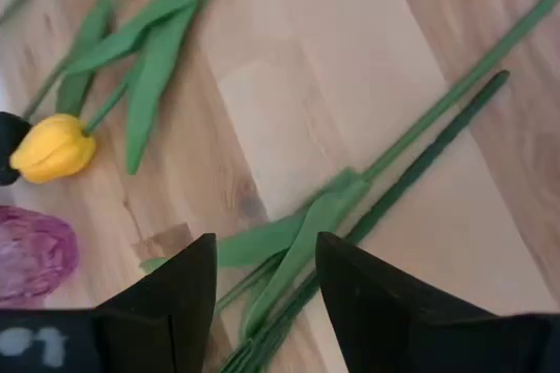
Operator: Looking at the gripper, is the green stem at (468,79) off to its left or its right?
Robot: Right, judging by the image.
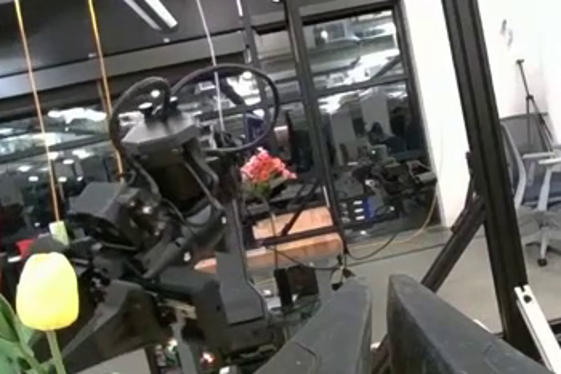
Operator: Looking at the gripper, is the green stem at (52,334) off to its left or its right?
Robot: Left, judging by the image.
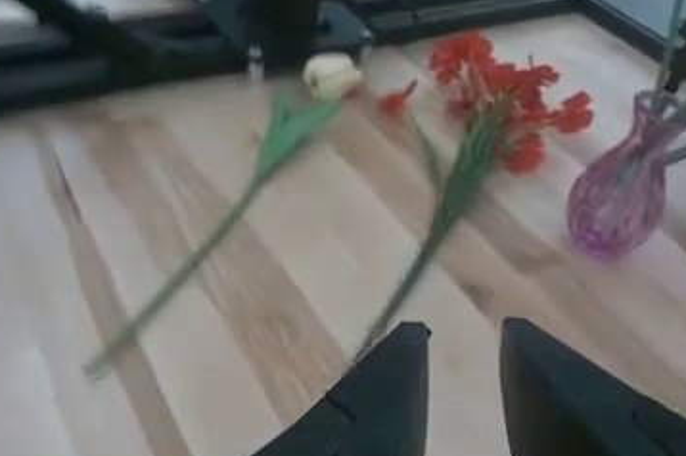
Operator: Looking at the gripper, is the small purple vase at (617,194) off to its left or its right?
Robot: Right, judging by the image.
